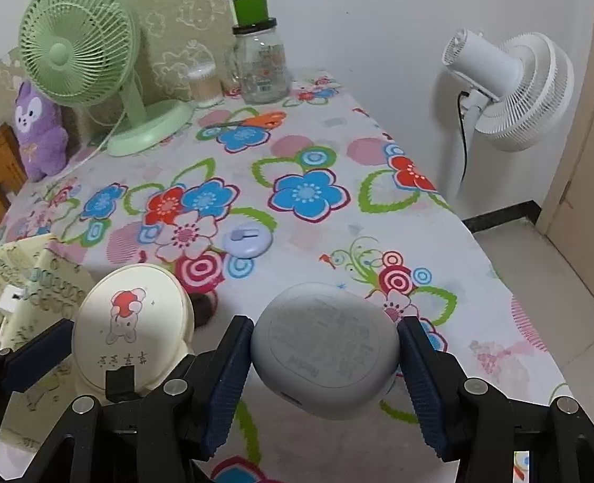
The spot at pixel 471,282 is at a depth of 22.9 centimeters.
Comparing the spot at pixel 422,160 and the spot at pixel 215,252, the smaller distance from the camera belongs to the spot at pixel 215,252.
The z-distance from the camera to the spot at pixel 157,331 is 13.9 centimeters.
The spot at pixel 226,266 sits 28.1 centimeters from the camera.
